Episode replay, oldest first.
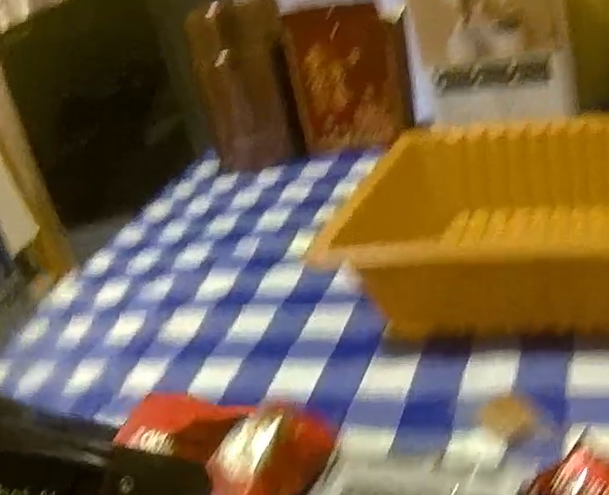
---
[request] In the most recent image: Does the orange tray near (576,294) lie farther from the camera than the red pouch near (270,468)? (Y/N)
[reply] Y
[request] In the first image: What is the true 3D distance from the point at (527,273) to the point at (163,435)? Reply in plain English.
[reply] As the crow flies, the point at (527,273) to the point at (163,435) is 19.7 centimeters.
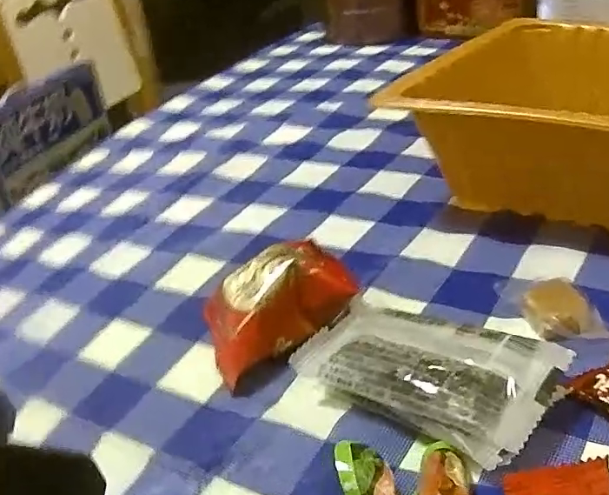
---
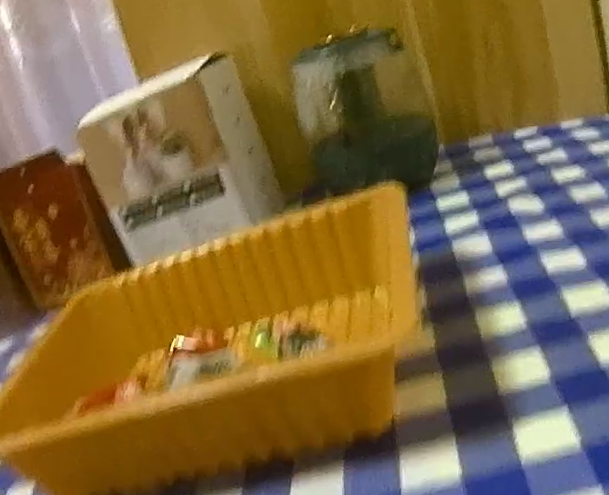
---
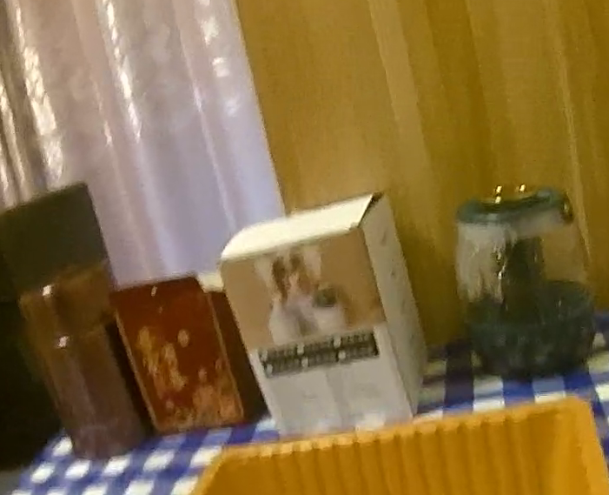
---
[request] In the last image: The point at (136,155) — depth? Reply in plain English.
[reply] The point at (136,155) appears at a camera distance of 163.3 centimeters.
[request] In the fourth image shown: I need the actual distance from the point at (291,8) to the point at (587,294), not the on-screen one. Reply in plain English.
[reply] The distance of the point at (291,8) from the point at (587,294) is about 41.0 centimeters.
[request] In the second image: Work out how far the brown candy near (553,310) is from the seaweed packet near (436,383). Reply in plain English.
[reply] The brown candy near (553,310) and the seaweed packet near (436,383) sit about 6.5 centimeters from each other.
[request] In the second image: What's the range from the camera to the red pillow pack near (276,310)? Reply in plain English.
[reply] The distance between the lens and the red pillow pack near (276,310) is 25.0 centimeters.
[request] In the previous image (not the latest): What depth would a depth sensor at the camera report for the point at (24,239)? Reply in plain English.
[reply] The range from the camera to the point at (24,239) is 67.4 centimeters.
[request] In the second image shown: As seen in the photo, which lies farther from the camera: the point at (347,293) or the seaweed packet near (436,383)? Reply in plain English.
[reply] Comparing how far the point at (347,293) and the seaweed packet near (436,383) are from the camera, the farther is the point at (347,293).
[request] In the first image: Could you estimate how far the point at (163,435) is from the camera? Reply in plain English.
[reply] The distance between the lens and the point at (163,435) is 20.2 centimeters.
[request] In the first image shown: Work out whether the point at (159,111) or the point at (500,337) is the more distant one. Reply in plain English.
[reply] Of the point at (159,111) and the point at (500,337), the one farther from the camera is the point at (159,111).
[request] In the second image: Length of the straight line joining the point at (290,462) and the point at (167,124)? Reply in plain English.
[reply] In the real scene, the point at (290,462) and the point at (167,124) are separated by 41.0 centimeters, point to point.
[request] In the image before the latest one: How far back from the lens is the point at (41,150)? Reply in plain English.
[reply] The distance between the lens and the point at (41,150) is 161.4 centimeters.
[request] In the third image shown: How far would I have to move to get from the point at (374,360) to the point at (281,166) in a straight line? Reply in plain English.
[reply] Going straight from the point at (374,360) to the point at (281,166) covers 48.7 centimeters.
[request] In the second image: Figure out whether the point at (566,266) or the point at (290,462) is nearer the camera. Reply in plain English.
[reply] Of the point at (290,462) and the point at (566,266), the shallower in depth is the point at (290,462).
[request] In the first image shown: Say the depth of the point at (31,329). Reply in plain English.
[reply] Measured from the camera, the point at (31,329) is 53.7 centimeters away.
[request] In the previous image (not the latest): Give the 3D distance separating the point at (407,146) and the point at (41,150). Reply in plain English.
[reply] A straight line from the point at (407,146) to the point at (41,150) would be 128.8 centimeters long.
